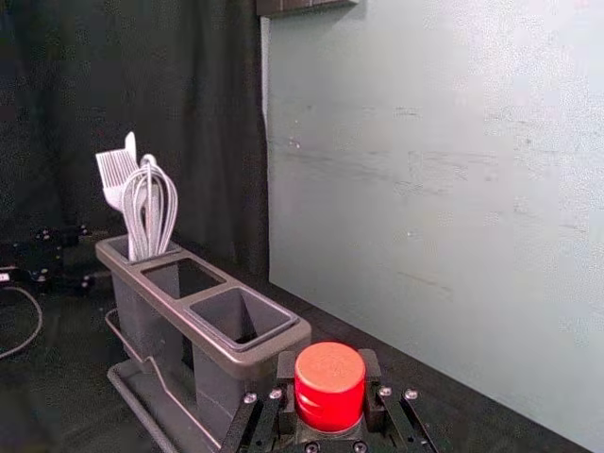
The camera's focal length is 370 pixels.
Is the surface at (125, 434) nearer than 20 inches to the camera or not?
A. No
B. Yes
B
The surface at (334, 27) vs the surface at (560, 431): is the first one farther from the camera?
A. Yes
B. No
A
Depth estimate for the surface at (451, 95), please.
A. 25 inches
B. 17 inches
A
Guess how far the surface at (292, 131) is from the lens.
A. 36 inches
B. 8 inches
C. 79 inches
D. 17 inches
A
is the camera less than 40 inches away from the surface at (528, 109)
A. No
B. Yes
B
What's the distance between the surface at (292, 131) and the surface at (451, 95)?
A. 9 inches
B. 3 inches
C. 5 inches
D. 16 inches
D
